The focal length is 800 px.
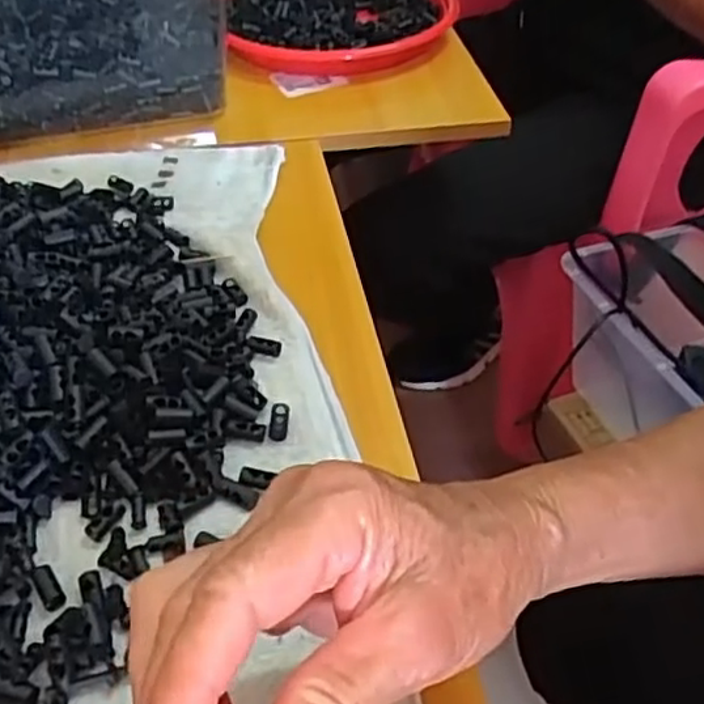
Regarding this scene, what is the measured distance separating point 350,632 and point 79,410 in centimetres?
19.1

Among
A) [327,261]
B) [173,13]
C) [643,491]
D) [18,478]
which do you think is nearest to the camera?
[643,491]

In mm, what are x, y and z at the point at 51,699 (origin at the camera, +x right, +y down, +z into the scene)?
(-112, 129, 309)

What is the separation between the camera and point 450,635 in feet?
0.770

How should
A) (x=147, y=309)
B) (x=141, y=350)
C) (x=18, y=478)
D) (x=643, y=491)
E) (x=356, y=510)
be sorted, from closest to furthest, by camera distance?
(x=356, y=510) < (x=643, y=491) < (x=18, y=478) < (x=141, y=350) < (x=147, y=309)

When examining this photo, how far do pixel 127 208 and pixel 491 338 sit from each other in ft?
2.117

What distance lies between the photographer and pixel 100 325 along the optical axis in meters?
0.400

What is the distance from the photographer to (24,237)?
451 mm

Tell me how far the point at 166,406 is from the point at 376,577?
18.2cm

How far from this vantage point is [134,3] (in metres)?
0.637

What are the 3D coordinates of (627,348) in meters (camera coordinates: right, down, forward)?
(0.233, -0.004, 0.689)

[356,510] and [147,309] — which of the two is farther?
[147,309]

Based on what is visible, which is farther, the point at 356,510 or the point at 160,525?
the point at 160,525

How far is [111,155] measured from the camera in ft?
1.886

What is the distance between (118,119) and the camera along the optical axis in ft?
1.981

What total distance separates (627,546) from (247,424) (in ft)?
0.596

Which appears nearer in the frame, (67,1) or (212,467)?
(212,467)

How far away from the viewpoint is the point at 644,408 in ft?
2.324

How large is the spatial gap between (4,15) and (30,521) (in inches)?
21.92

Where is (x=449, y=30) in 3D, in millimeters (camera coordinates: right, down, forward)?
(88, -290, 699)

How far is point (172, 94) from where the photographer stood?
60.6 cm

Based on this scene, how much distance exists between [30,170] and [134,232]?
0.123 metres

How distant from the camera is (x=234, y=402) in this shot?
403 mm
